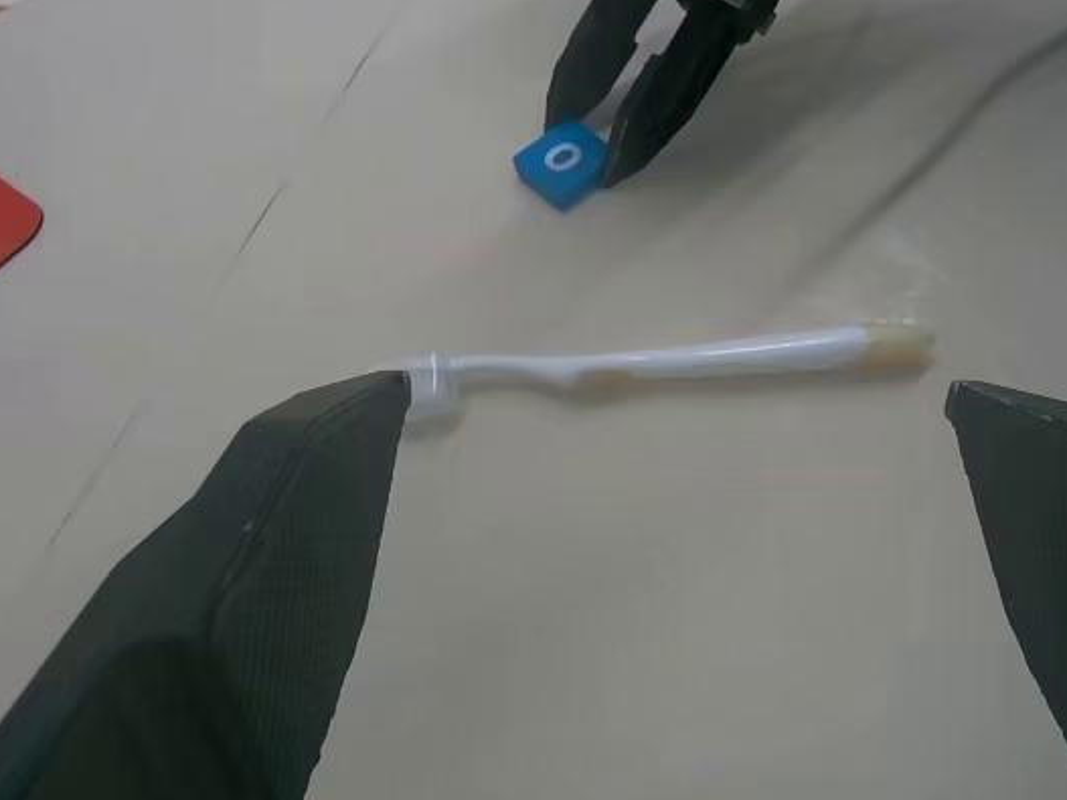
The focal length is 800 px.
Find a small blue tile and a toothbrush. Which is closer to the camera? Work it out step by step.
Small blue tile: pixel (561, 167), depth ≈ 32.1 cm
Toothbrush: pixel (867, 345), depth ≈ 25.3 cm
Comparison: 25.3 < 32.1
Closer: toothbrush
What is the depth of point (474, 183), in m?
0.337
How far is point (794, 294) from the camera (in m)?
0.271
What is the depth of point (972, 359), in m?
0.245
